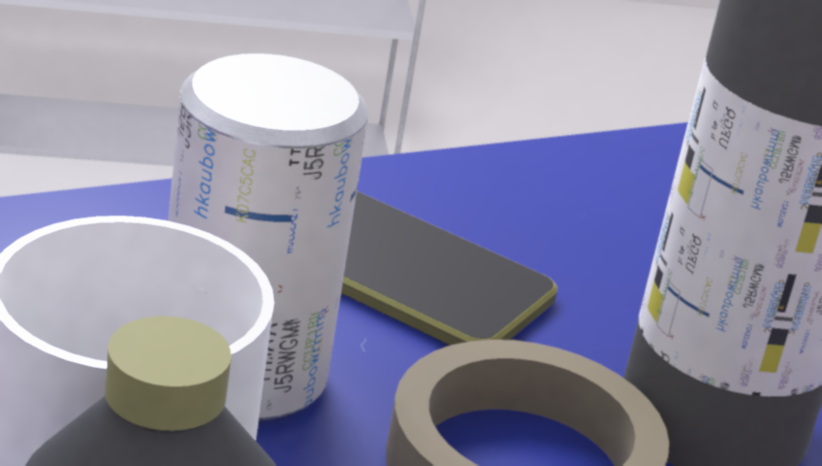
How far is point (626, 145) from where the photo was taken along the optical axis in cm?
90.7

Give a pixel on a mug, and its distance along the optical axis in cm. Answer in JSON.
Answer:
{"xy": [109, 291], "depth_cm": 56.1}

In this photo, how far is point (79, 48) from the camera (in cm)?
274.7

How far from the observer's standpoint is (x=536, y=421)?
68.7 cm

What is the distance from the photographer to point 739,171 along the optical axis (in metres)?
0.616

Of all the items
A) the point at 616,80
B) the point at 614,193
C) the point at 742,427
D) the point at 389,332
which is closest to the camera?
the point at 742,427

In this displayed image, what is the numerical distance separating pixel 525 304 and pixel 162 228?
0.231 metres

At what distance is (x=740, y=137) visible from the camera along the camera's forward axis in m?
0.612

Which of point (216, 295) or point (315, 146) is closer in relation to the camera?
point (216, 295)

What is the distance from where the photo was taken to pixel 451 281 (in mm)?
751

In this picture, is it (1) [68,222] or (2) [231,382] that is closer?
(2) [231,382]

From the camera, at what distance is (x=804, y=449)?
2.249 ft

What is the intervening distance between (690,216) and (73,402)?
9.83 inches

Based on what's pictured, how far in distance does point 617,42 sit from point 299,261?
2.518 m

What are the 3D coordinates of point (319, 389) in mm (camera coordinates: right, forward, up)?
(-34, 670, -59)

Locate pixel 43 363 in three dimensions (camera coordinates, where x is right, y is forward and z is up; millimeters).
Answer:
(-100, 487, -36)

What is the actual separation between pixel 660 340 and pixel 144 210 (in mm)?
244

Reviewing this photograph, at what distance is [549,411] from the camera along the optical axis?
68.8cm
